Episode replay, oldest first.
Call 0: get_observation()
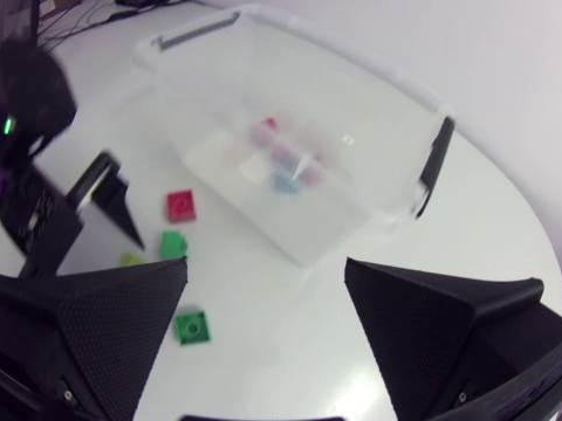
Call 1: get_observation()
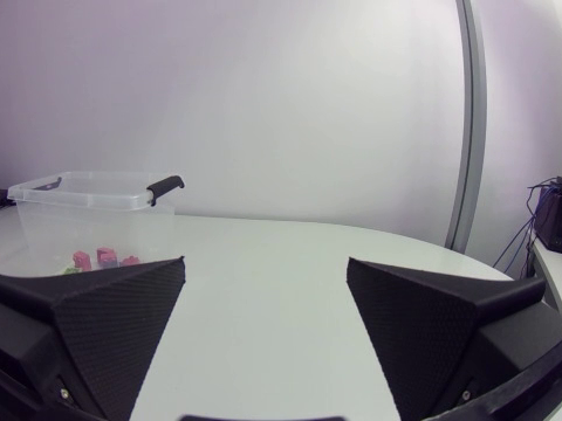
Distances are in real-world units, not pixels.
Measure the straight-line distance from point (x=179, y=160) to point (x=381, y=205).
roughly 650 mm
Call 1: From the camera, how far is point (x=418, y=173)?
roughly 808 mm
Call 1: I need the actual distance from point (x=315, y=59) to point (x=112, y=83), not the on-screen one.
roughly 645 mm
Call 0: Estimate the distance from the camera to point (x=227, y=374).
roughly 232 mm
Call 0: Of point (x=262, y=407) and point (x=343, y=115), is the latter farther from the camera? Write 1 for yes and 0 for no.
1
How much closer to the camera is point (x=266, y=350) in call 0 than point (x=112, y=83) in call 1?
408 mm
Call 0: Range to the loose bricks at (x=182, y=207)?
roughly 292 mm
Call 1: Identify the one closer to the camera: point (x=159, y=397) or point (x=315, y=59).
point (x=159, y=397)
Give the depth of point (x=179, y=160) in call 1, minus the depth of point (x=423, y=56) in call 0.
303 mm
